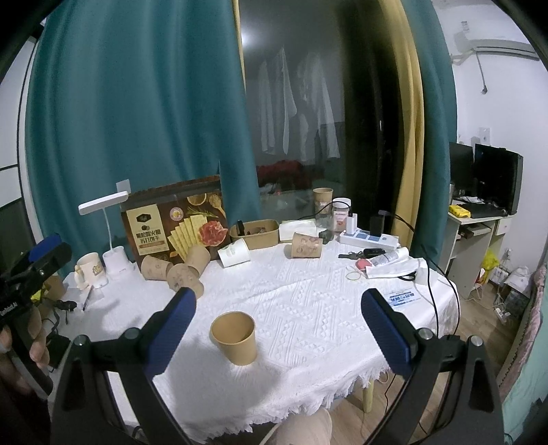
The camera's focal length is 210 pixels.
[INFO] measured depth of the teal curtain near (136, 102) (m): 0.481
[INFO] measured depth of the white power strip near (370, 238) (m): 0.621
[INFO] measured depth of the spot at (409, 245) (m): 0.985
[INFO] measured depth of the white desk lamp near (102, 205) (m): 0.420
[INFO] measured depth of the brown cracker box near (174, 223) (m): 0.578
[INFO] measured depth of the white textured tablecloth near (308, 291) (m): 0.481
